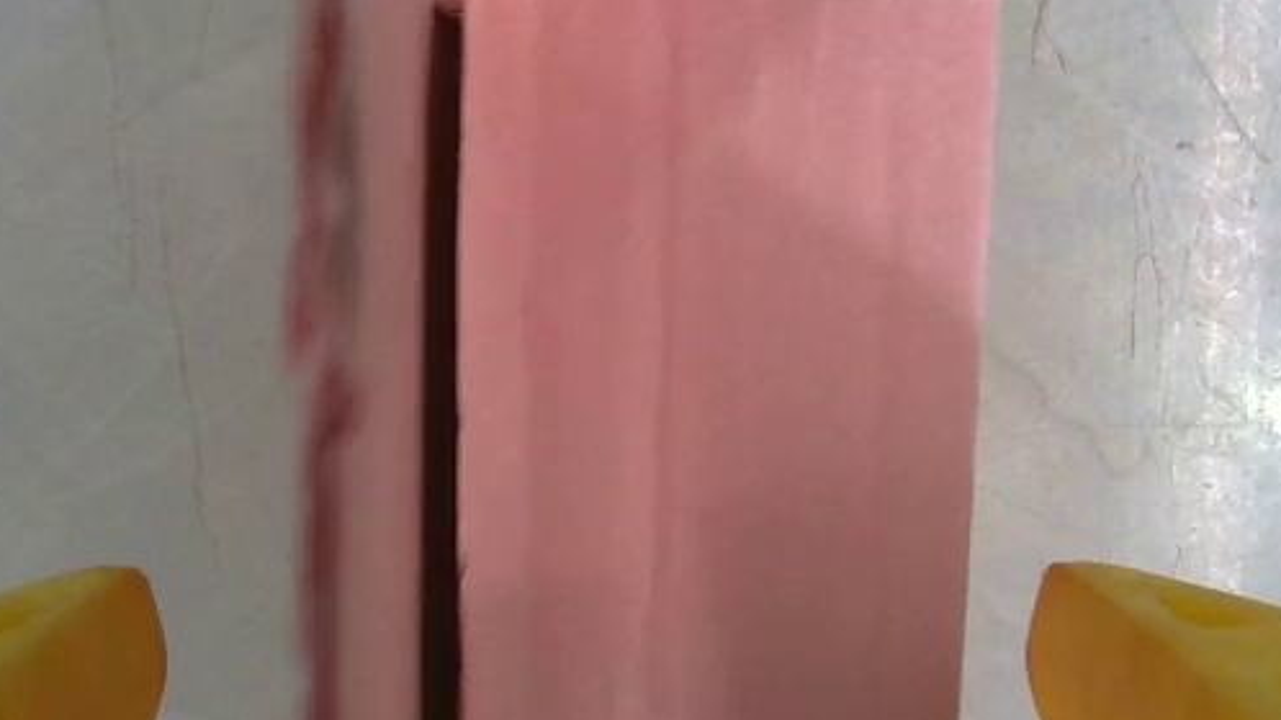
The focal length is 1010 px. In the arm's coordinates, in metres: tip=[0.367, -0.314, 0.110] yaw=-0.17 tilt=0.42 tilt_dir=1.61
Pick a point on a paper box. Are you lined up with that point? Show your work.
Paper box: pixel (641, 181)
Spot straight below the gripper: (593, 624)
Gap right in the picture ≈ 0.005 m
Gap up in the picture ≈ 0.040 m
Picture right, in the arm's axes = (cos(yaw), sin(yaw)) = (cos(-0.17), sin(-0.17)) = (0.986, -0.169)
Picture up, in the arm's axes = (-sin(yaw), cos(yaw)) = (0.169, 0.986)
Move = gap right * picture right + gap up * picture up = 0.005 * (0.986, -0.169) + 0.040 * (0.169, 0.986) = (0.012, 0.039) m
Goal = tip + move = (0.367, -0.314) + (0.012, 0.039) = (0.379, -0.275) m
Distance to move = sqrt(0.012^2 + 0.039^2) = 0.041 m
Lined up (within 0.02 m)? 0.041 >= 0.02, so no
